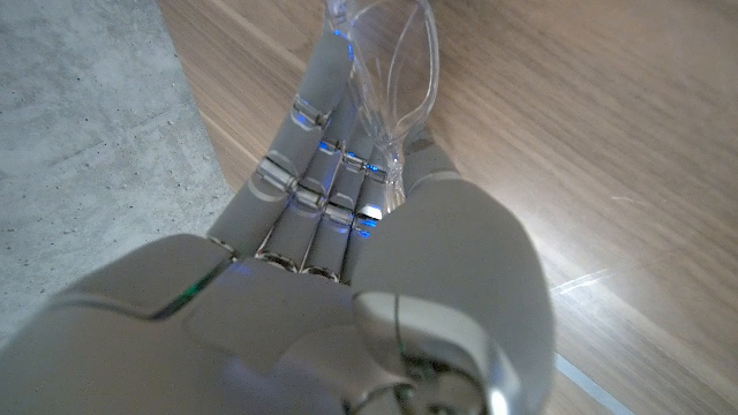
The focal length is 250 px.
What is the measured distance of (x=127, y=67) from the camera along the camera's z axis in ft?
0.90

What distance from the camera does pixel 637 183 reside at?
0.11m

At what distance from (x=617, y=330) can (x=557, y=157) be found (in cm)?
11.9

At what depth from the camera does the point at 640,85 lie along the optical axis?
93 mm

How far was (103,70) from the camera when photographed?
260mm

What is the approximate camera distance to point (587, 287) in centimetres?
15.5

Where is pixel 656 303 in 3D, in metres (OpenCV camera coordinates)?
(0.155, 0.044, 0.135)

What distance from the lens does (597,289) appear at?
151 millimetres

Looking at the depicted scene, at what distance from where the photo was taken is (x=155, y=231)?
0.43 metres

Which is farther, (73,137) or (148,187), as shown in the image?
(148,187)

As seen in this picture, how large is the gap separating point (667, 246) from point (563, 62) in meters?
0.09

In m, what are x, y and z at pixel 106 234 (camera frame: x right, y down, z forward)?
(-0.371, 0.028, 0.368)

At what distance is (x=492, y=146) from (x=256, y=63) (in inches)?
7.89

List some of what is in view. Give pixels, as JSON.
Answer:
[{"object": "clear glasses", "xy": [392, 69]}]

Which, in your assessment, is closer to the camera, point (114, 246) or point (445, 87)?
point (445, 87)

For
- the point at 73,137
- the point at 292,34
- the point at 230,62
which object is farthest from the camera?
the point at 73,137

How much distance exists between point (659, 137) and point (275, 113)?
25.7 centimetres

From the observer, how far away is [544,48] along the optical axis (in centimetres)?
10.3
